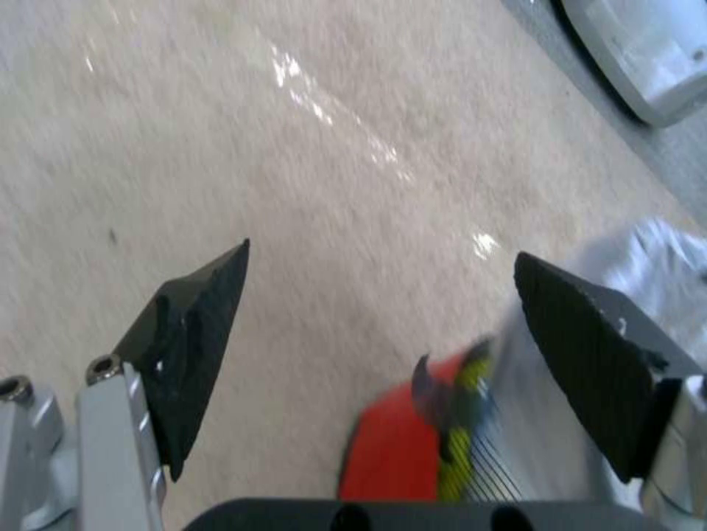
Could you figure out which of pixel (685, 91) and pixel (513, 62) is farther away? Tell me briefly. Pixel (685, 91), it's more distant.
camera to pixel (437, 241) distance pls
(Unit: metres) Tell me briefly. 0.502 m or so.
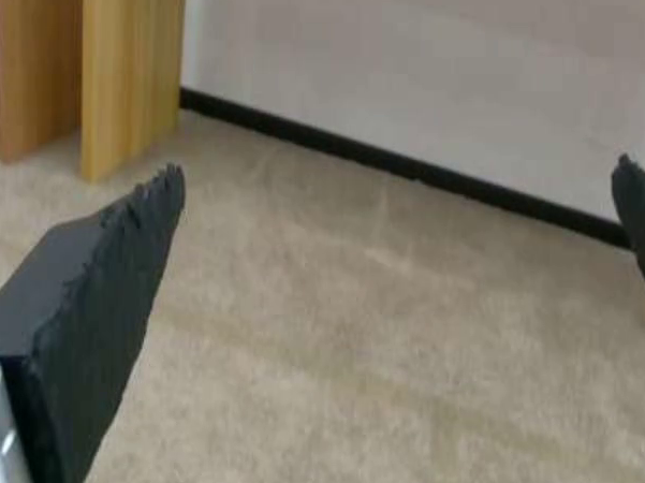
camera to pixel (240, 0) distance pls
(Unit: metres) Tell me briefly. 1.503 m or so.
